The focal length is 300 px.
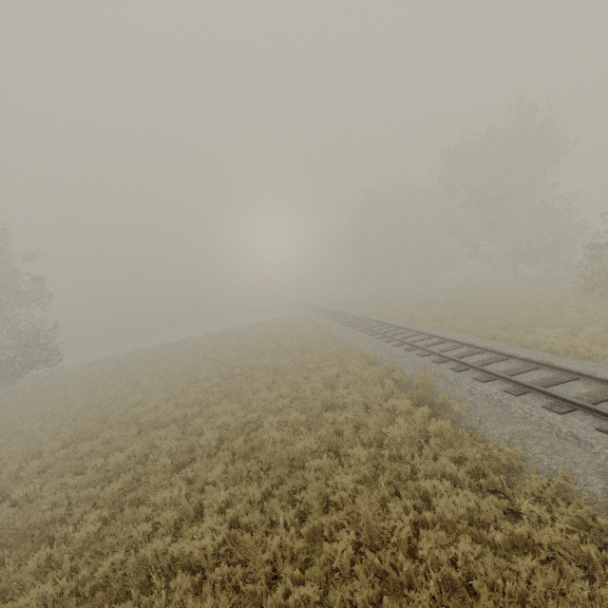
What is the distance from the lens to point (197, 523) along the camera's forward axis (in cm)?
645

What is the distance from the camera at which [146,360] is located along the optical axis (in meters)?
28.6

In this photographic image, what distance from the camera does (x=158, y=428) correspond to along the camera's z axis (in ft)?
40.7

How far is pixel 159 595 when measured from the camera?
5.26 metres

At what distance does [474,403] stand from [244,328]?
32.6 metres

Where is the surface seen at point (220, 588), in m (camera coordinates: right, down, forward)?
(-1.26, 4.30, 4.60)

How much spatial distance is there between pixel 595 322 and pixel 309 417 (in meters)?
13.6

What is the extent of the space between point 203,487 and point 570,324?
52.1ft

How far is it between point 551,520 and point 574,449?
168 cm

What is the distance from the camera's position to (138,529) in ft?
21.3

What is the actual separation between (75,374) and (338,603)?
32.1m

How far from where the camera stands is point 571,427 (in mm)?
6488

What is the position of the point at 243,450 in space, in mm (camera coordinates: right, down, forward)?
(-1699, 4134, 8562)

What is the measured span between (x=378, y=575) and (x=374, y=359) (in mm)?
9854

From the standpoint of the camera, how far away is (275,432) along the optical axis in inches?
358

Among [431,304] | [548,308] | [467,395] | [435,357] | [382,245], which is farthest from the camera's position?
[382,245]

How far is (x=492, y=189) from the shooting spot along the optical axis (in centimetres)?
3081

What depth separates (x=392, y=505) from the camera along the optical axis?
5883 millimetres

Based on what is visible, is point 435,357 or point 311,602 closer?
point 311,602

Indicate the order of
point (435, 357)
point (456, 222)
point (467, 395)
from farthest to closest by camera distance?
point (456, 222) > point (435, 357) > point (467, 395)

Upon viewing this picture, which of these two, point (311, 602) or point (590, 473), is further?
point (590, 473)

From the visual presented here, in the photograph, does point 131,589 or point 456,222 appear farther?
point 456,222
